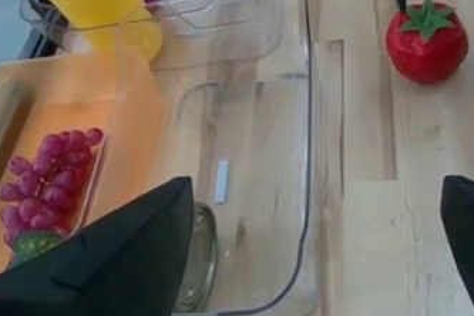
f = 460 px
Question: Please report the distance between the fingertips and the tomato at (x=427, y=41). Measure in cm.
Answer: 28.5 cm.

